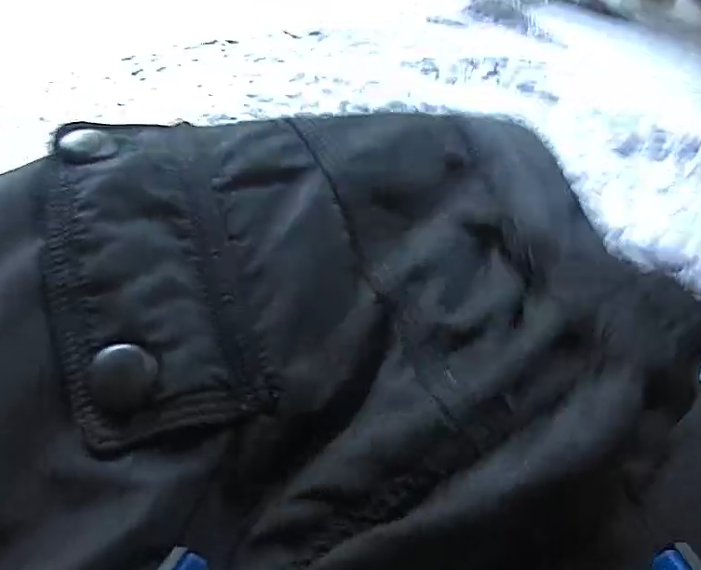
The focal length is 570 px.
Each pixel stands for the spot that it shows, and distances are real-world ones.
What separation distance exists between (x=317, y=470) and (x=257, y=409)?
0.022m

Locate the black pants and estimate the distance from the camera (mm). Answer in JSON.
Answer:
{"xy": [243, 360], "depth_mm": 150}

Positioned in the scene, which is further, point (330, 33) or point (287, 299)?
point (330, 33)

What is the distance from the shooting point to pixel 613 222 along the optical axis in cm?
37.4

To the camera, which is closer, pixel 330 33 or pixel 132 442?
pixel 132 442

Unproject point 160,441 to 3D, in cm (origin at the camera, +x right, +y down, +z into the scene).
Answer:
(-4.9, 3.7, 13.5)

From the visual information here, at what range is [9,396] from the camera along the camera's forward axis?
0.131m

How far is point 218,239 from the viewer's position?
0.557 ft

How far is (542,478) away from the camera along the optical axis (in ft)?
0.437

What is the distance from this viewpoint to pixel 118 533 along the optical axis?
0.388 feet

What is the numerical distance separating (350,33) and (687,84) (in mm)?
495

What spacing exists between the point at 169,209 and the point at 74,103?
0.426 meters

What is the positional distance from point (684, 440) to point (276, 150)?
189 mm

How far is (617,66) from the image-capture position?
2.323 ft

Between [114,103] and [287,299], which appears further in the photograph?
[114,103]

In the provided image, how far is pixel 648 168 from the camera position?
18.11 inches

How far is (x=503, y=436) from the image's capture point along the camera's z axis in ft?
0.475

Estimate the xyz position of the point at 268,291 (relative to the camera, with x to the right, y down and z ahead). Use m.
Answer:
(-0.023, 0.002, 0.163)
